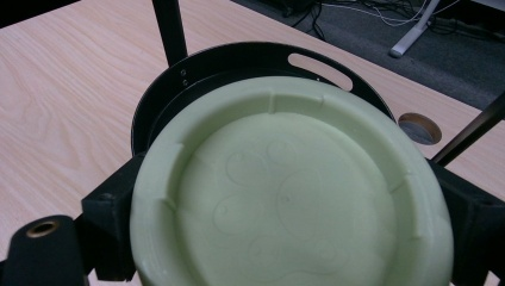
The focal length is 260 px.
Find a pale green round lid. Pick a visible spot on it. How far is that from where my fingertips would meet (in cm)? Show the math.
Where the fingertips would meet: pixel (272, 157), depth ≈ 11.2 cm
Pale green round lid: pixel (288, 197), depth ≈ 7.6 cm
Forward = object depth − fingertip depth = 7.6 − 11.2 = -3.6 cm
Right of the fingertips ≈ 0.2 cm
Down from the fingertips ≈ 1.0 cm
Distance = √(forward² + right² + down²) = √((-3.6)² + 0.2² + 1.0²) = 3.7 cm
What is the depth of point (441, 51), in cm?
149.1
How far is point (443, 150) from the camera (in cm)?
15.2
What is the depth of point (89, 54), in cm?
35.2
